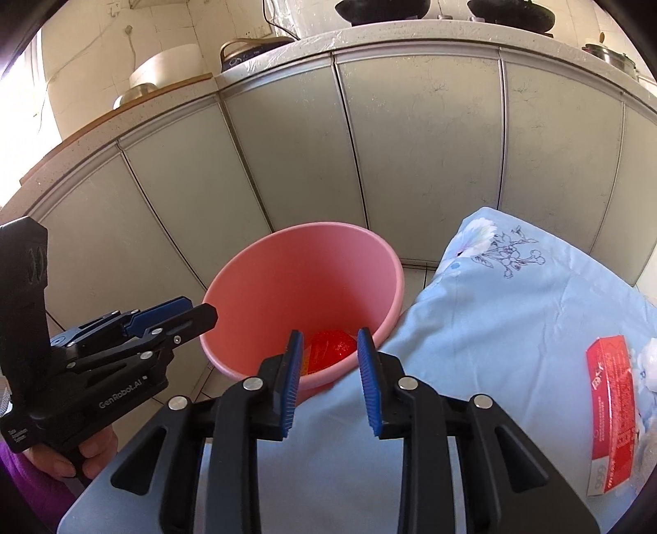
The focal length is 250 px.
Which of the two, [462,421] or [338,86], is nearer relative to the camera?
[462,421]

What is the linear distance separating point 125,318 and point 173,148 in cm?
56.7

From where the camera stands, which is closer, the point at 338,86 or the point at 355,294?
the point at 355,294

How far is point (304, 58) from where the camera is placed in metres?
0.461

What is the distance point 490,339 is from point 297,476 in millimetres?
183

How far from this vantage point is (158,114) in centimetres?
42.9

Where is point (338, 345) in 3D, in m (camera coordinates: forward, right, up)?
(0.376, 0.013, -0.113)

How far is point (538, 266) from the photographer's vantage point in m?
0.194

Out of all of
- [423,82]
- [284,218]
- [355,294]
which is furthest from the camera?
[284,218]

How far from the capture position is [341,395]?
0.549ft

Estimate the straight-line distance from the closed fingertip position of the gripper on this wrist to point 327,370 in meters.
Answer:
0.061

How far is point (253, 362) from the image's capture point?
0.324 m

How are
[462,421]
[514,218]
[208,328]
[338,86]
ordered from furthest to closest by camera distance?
[338,86]
[514,218]
[208,328]
[462,421]

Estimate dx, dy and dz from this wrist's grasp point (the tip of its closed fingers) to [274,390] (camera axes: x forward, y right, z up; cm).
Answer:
(-5.1, -2.0, -0.4)

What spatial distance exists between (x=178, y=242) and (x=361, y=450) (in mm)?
638

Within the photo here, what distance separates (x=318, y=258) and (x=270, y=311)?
10.6 centimetres

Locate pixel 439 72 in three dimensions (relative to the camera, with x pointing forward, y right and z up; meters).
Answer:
(0.392, 0.245, 0.443)

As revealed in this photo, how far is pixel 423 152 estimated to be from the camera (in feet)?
1.826

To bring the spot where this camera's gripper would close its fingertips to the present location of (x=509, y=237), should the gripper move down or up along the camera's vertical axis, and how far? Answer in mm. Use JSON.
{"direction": "up", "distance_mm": 73}

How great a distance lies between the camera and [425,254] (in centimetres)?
78.8

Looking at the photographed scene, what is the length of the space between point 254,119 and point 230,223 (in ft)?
1.103

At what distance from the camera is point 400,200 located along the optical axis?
2.240 ft

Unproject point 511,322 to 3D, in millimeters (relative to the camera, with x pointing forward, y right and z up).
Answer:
(177, 159, -45)

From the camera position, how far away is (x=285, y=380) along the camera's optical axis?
0.084m

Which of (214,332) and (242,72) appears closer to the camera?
(214,332)

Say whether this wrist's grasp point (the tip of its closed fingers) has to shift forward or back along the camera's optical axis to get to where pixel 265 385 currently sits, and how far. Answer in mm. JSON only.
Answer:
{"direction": "back", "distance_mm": 52}

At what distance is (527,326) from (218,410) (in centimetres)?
23.3
